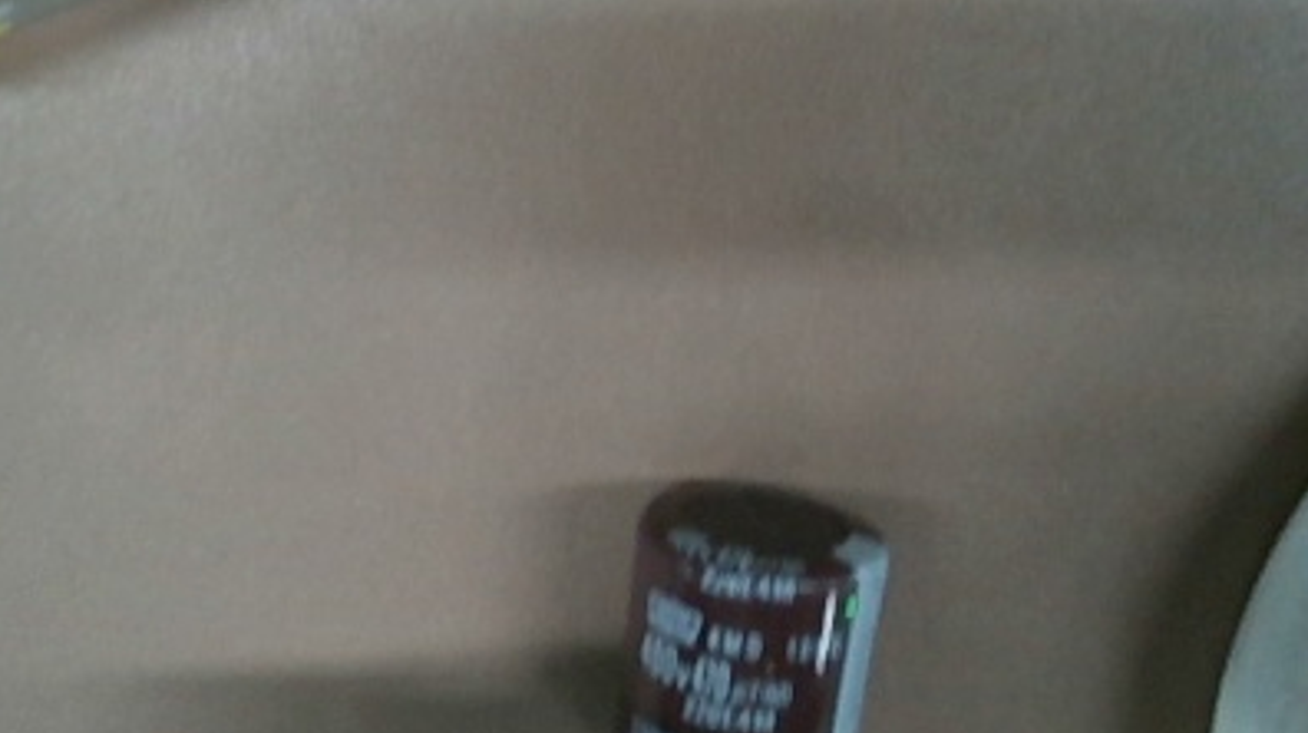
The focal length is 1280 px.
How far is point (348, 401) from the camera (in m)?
0.17
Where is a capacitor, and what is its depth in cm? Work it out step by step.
Pixel: (761, 582)
Endpoints: (629, 686), (857, 719)
Size in the image = sqrt((857 - 629)^2 + (719 - 686)^2) = 230 px
Real size: about 2.7 cm
Depth = focal length * real size / size in the image = 1280 * 2.7 / 230 = 15.0 cm
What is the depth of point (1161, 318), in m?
0.16
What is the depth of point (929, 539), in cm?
17.0
